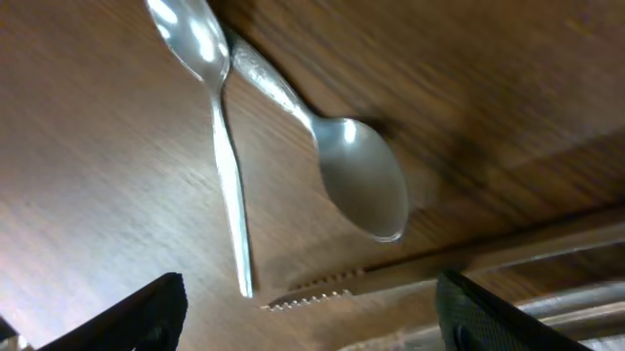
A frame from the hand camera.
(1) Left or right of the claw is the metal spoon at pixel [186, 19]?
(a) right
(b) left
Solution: (b)
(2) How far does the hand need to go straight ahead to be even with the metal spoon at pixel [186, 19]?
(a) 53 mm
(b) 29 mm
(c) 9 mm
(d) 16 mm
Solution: (a)
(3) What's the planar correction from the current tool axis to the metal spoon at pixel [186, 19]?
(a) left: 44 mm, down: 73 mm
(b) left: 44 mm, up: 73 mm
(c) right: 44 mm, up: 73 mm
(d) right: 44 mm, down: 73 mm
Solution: (b)
